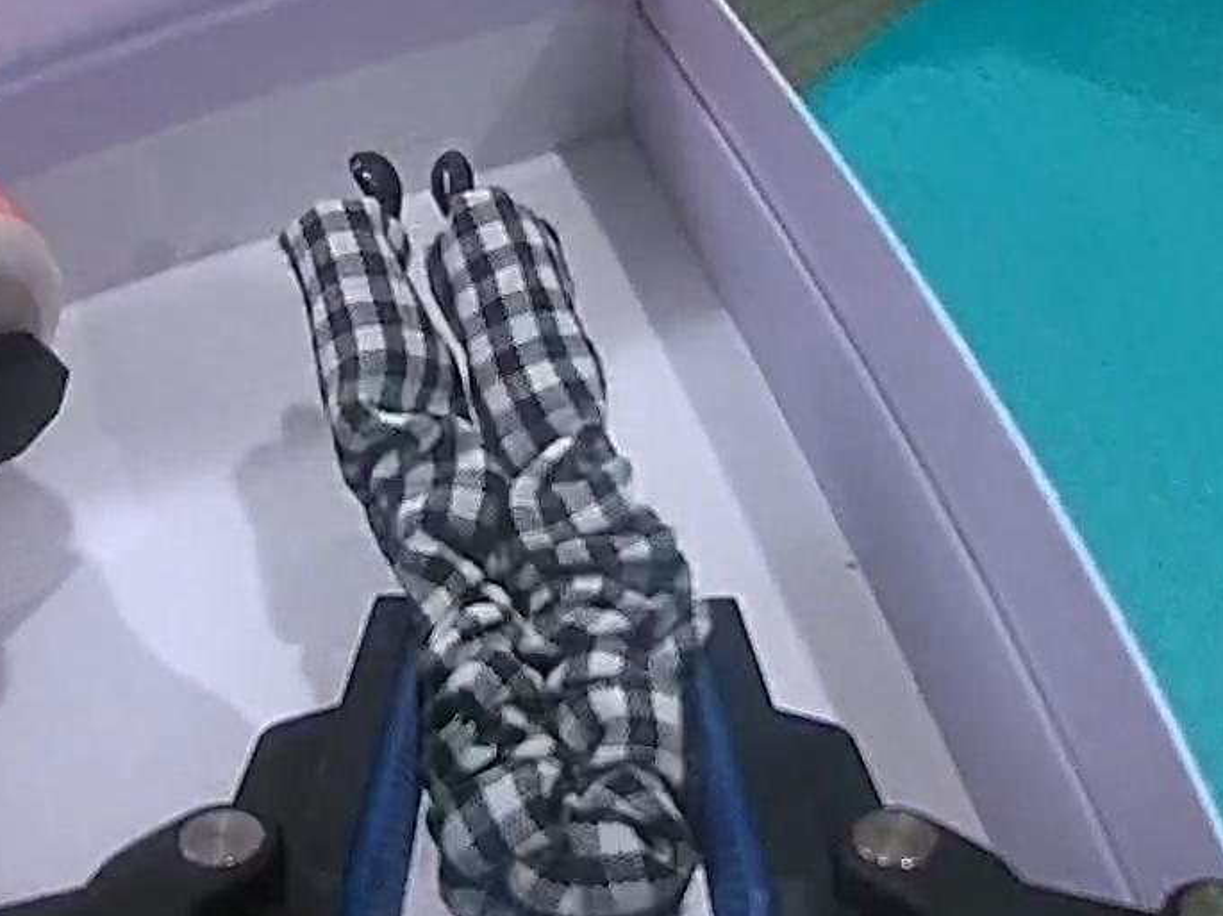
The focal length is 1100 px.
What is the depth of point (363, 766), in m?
0.086
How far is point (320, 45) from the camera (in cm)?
18.4
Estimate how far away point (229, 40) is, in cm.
17.5
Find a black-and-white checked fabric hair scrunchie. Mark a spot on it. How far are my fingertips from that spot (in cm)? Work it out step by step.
Where the fingertips would meet: at (558, 648), depth ≈ 12.9 cm
Black-and-white checked fabric hair scrunchie: at (554, 593), depth ≈ 10.9 cm
Forward = object depth − fingertip depth = 10.9 − 12.9 = -2.0 cm
Right of the fingertips ≈ -0.1 cm
Down from the fingertips ≈ -1.2 cm
Distance = √(forward² + right² + down²) = √((-2.0)² + (-0.1)² + (-1.2)²) = 2.3 cm
